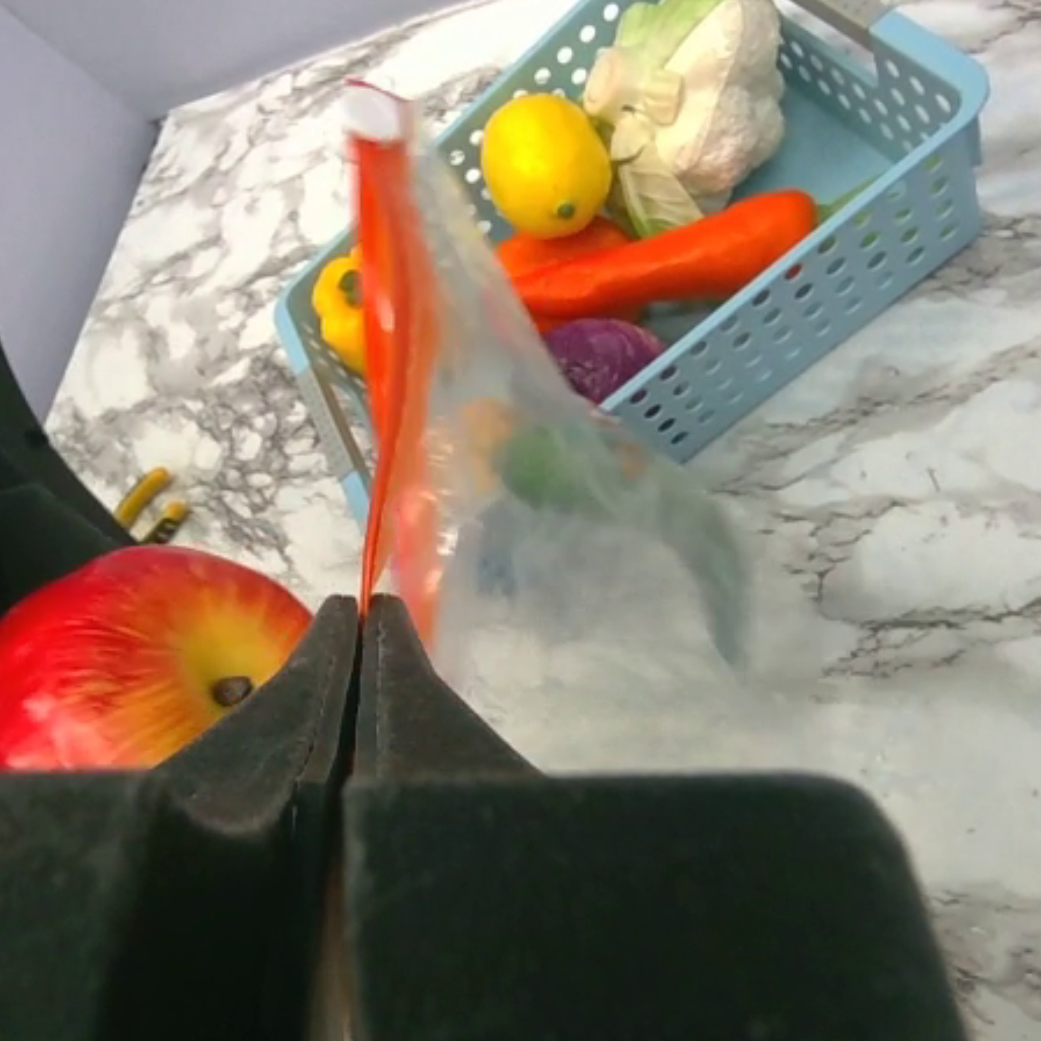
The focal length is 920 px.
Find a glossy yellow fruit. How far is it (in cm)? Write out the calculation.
Location: (547, 166)
Edge pixels: (512, 100), (577, 229)
Size in pixels = sqrt((577 - 512)^2 + (229 - 100)^2) = 144 px
Actual size: about 6.4 cm
Distance from the camera = focal length * actual size / size in pixels = 920 * 6.4 / 144 = 40.9 cm
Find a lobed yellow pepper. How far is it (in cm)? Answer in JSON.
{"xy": [340, 286], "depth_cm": 49.0}
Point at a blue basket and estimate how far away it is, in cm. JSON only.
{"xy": [888, 108], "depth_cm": 38.2}
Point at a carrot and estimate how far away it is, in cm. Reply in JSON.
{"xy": [702, 259], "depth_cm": 38.7}
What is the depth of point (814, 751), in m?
0.351
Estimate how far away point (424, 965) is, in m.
0.029
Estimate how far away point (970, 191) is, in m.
0.353
